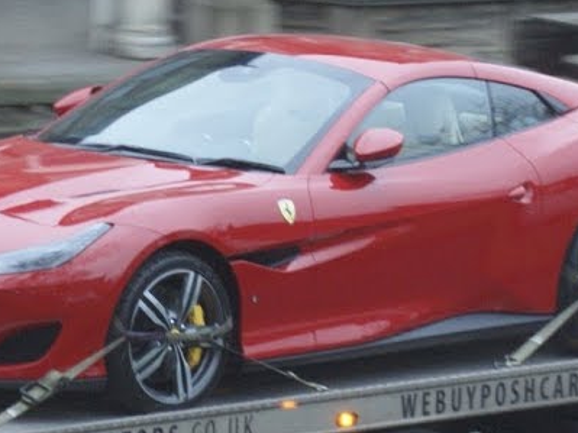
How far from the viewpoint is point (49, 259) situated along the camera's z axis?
64.3 feet

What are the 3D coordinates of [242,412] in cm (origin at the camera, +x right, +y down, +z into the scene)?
(-17, 71, 2028)

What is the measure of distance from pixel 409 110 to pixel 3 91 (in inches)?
764

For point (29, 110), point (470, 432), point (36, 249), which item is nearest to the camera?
point (36, 249)

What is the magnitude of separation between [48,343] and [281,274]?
1569 mm

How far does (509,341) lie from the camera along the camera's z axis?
74.9ft

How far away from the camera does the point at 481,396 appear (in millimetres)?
21866

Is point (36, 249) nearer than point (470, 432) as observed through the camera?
Yes

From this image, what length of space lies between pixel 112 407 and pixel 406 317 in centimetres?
202

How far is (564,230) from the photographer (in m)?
22.8

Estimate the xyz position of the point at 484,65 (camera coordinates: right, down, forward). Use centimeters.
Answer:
(83, -64, 2349)

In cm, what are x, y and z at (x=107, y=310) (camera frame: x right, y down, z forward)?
(-64, 33, 1976)

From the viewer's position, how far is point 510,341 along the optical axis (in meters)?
22.8

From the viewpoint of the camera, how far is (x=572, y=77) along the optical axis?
44.6m

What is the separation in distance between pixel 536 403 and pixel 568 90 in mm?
1927

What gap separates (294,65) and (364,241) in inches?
59.1

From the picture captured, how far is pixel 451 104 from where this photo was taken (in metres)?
22.7

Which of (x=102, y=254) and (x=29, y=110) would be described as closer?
(x=102, y=254)

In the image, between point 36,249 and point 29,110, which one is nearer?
point 36,249

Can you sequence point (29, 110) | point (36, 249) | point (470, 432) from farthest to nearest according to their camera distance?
point (29, 110) → point (470, 432) → point (36, 249)

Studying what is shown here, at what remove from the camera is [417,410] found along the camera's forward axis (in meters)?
21.6

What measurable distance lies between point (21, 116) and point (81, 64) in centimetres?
185

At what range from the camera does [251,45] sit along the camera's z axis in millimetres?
23421
